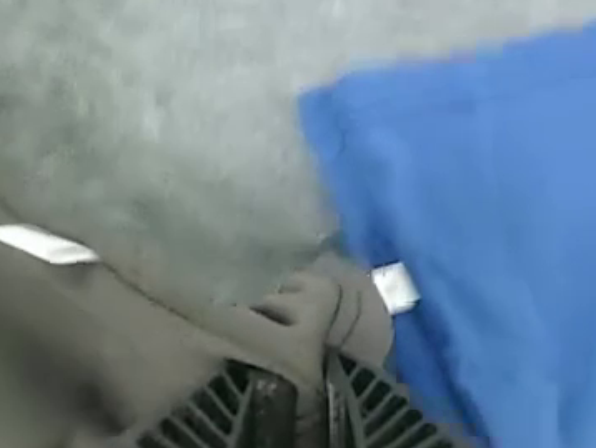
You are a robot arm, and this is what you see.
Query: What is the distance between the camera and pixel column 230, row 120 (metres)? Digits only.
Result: 0.274
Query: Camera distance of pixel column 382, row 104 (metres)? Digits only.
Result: 0.277
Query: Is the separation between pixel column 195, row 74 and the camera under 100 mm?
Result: No.
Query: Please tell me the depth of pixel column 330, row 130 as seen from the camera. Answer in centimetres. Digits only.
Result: 27.6
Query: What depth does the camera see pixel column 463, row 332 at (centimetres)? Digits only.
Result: 24.7
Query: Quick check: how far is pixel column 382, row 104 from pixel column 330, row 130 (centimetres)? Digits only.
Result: 2.2
